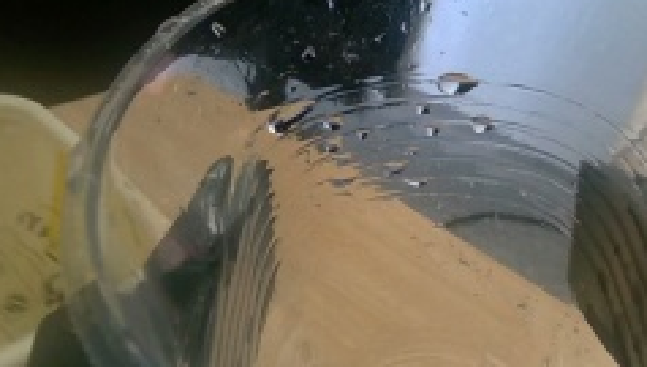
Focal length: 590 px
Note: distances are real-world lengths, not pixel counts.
pixel (42, 126)–pixel (4, 180) distance: 40 millimeters.
pixel (12, 235) to pixel (25, 256) straight line: 14 millimeters.
range pixel (39, 112) to pixel (44, 292): 97 millimeters.
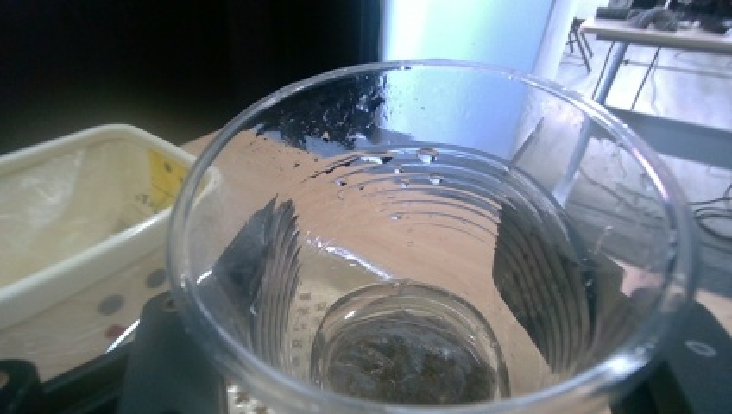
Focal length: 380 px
pixel (133, 154)–pixel (152, 173) distance: 27 millimeters.
pixel (30, 195) to pixel (154, 252) straight line: 149 millimeters.
